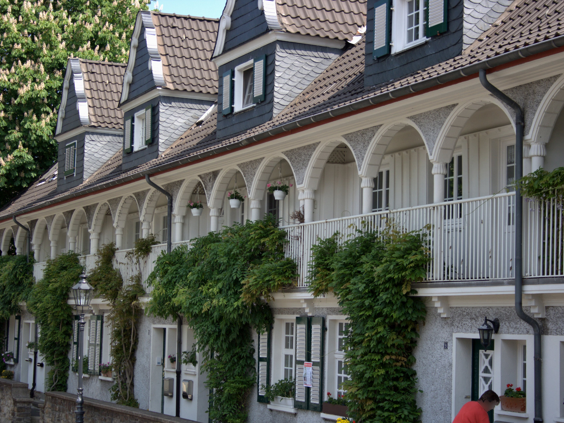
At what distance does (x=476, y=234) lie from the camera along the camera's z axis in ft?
37.1

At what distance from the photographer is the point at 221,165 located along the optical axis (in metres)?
17.7

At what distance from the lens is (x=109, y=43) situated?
1358 inches

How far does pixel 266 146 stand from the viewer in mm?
15811

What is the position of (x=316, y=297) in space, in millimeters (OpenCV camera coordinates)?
(573, 1427, 13784)

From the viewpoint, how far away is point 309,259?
46.8 feet

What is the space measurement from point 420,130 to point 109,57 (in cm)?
2458

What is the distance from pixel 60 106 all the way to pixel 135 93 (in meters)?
6.48

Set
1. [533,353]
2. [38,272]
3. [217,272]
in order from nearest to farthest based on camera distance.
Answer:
[533,353]
[217,272]
[38,272]

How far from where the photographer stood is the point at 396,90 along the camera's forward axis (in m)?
11.7

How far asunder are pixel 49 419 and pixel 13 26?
1793 cm

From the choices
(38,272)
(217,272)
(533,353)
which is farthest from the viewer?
(38,272)

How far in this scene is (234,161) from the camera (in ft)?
56.7

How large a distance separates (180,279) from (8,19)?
61.0ft

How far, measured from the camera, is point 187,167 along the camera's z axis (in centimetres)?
1851

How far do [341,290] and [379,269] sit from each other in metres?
1.11

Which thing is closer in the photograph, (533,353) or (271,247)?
(533,353)

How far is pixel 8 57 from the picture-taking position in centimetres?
3233

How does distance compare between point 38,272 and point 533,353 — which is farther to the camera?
point 38,272

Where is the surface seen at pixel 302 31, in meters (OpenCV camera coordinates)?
(0.43, -3.79, 17.55)

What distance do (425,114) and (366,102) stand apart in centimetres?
90

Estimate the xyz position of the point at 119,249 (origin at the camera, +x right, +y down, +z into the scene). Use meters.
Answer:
(-4.48, 1.04, 22.98)

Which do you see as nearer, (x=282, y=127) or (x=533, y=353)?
(x=533, y=353)
